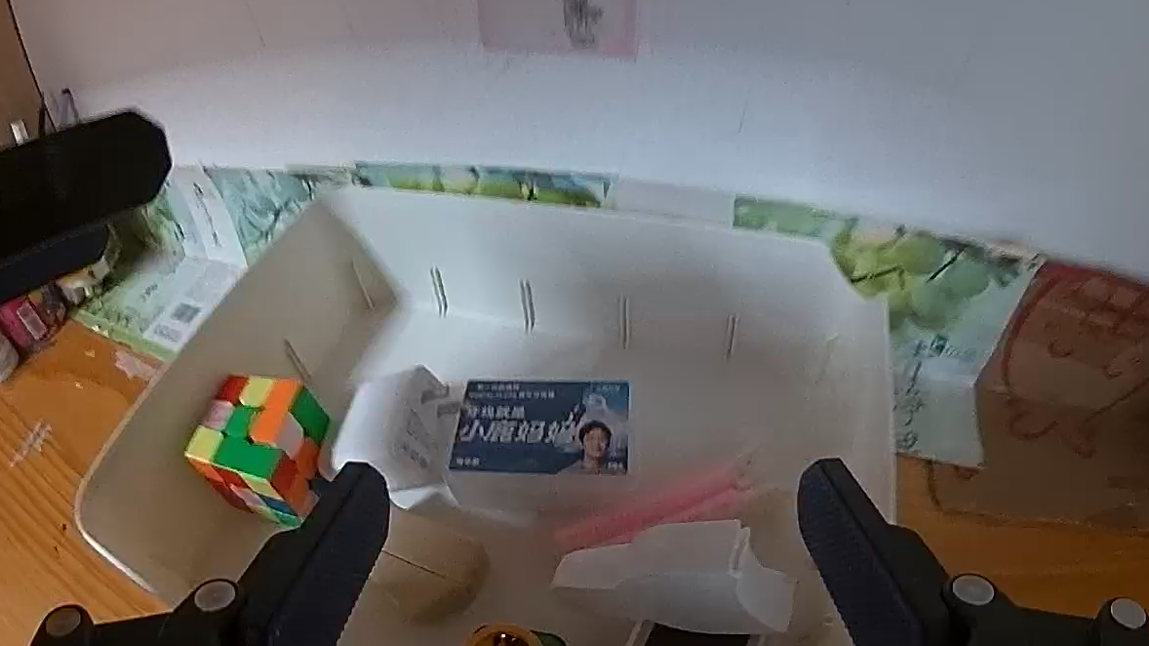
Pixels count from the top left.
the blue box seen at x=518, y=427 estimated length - 8.0 cm
